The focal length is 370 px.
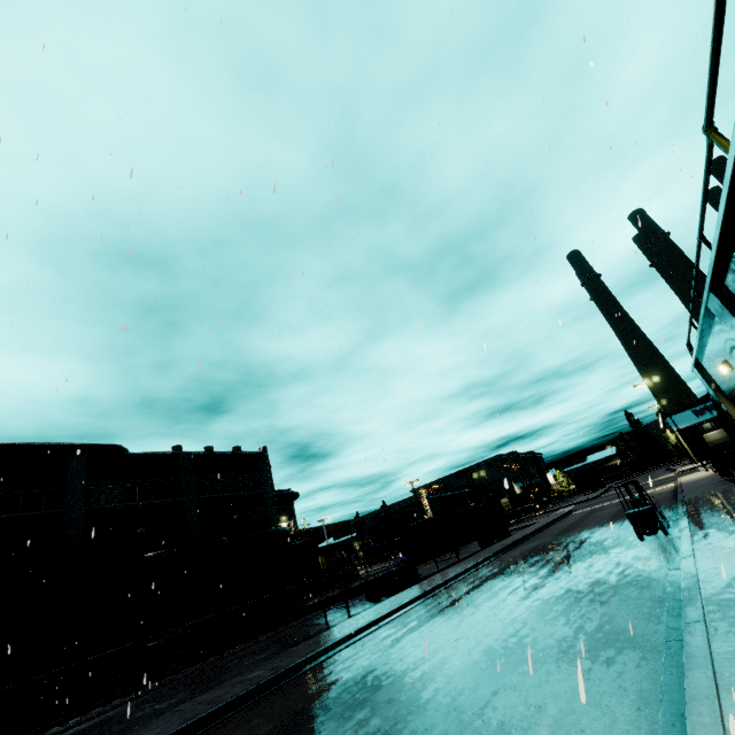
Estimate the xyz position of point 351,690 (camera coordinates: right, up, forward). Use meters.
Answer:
(-0.38, -7.95, 9.04)

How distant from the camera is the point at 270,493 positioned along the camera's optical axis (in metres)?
37.7

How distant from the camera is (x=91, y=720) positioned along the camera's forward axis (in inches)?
585

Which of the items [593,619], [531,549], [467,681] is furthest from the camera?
[531,549]

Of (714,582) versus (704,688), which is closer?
(704,688)

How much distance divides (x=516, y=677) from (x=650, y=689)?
8.05ft

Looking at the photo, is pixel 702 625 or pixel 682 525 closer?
pixel 702 625

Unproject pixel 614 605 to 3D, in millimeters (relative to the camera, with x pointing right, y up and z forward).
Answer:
(6035, -5811, 8961)

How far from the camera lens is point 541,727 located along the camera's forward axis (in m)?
5.19

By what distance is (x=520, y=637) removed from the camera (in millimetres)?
8875

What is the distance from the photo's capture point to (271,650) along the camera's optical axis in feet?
62.0

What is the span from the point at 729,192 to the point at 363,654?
1443cm

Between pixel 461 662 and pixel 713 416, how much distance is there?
229 feet

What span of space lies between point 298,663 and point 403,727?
7612 mm

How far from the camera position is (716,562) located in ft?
28.9

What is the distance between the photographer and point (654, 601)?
8.45 metres

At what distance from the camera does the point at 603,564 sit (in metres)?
13.5

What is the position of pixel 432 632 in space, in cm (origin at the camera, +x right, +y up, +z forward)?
(211, -859, 1193)

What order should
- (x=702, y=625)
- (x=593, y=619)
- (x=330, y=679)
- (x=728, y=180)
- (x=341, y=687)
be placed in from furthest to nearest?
(x=330, y=679), (x=341, y=687), (x=593, y=619), (x=702, y=625), (x=728, y=180)

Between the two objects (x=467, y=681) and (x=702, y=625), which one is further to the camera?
(x=467, y=681)

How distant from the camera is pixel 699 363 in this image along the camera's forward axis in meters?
12.4

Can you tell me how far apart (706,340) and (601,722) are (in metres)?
9.55

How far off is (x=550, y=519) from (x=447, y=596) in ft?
94.5
